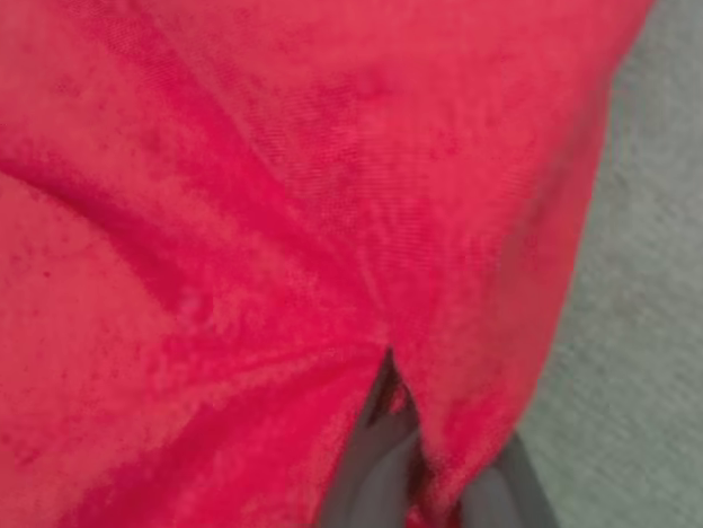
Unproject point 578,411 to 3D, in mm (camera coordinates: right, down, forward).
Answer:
(52, 33, 117)

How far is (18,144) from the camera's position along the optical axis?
0.132 meters

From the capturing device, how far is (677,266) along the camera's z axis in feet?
0.405

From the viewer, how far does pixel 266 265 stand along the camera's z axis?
0.387 feet

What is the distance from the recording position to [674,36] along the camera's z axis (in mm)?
140

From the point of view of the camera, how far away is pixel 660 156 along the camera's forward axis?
13.1 centimetres

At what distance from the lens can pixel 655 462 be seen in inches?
4.45

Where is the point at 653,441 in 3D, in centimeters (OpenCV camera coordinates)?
(6.9, 4.0, 11.4)

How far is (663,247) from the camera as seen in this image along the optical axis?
0.409 feet

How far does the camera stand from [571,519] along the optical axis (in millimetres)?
112

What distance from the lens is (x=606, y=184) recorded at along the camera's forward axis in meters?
0.130

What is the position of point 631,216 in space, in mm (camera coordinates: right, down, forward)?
(68, -12, 127)
